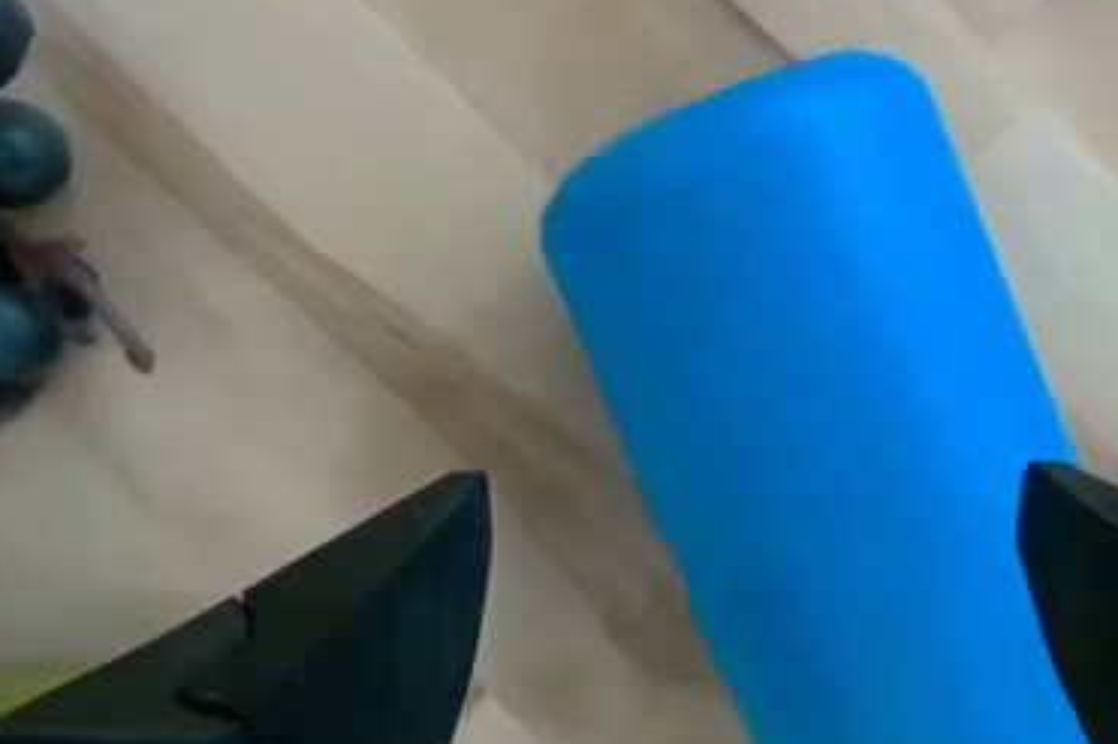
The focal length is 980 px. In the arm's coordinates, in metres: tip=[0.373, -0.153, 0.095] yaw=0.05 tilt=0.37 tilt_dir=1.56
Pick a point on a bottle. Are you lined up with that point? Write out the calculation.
Bottle: pixel (827, 456)
Where the gripper would land: (747, 475)
Offset right in the image ≈ 0.012 m
Offset up in the image ≈ 0.003 m
Image right, in the arm's axes = (cos(yaw), sin(yaw)) = (cos(0.05), sin(0.05)) = (0.999, 0.050)
Image up, in the arm's axes = (-sin(yaw), cos(yaw)) = (-0.050, 0.999)
Move = offset right × image right + offset up × image up = 0.012 × (0.999, 0.050) + 0.003 × (-0.050, 0.999) = (0.012, 0.004) m
New position = tip + move = (0.373, -0.153) + (0.012, 0.004) = (0.385, -0.149) m
Distance to move = √(0.012² + 0.004²) = 0.013 m
Lined up (within 0.02 m)? 0.013 < 0.02, so yes
